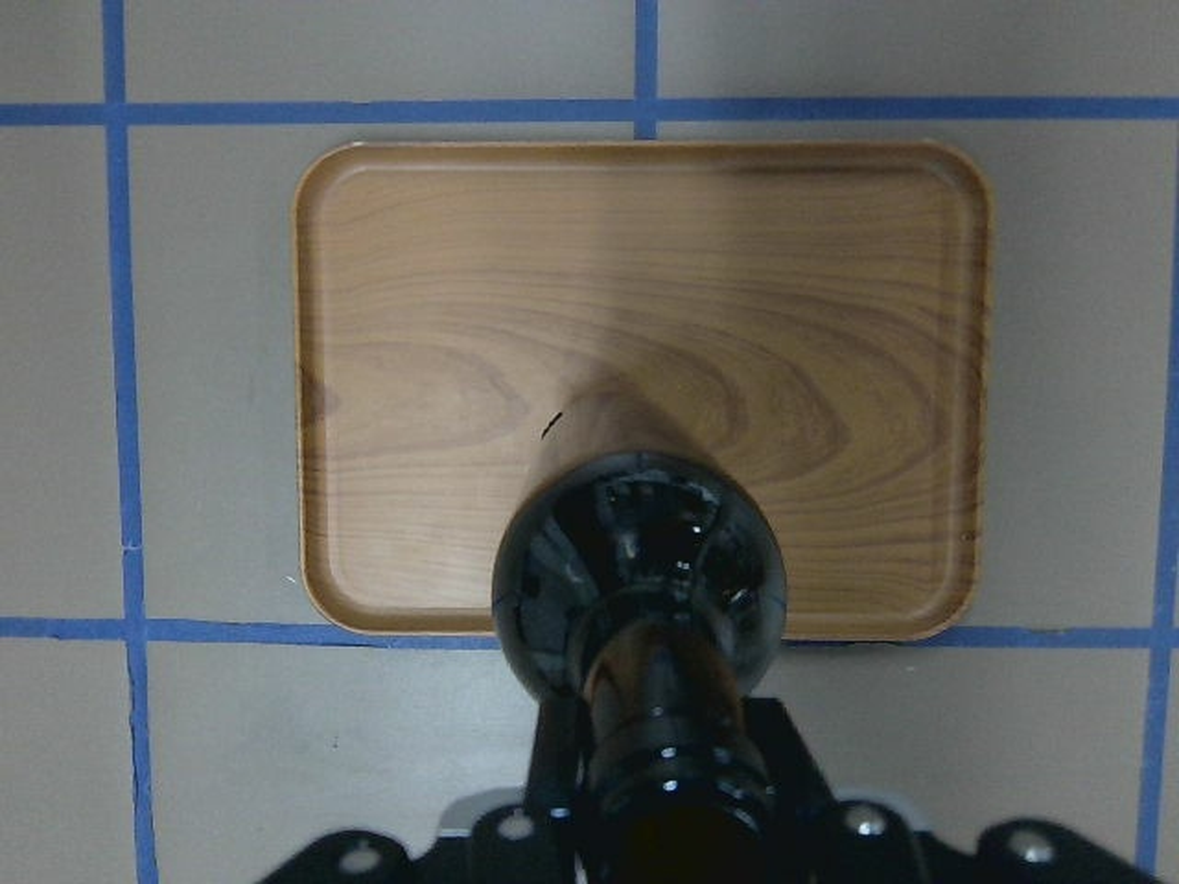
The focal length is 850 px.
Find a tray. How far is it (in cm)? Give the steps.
Pixel: (787, 293)
Edge pixels: (299, 392), (982, 392)
Size in pixels = 982 - 299 = 683 px
Real size ≈ 31.3 cm
Distance from the camera = focal length * real size / size in pixels = 850 * 31.3 / 683 = 39.0 cm
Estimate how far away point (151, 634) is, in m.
0.408
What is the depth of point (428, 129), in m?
0.385
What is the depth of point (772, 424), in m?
0.390
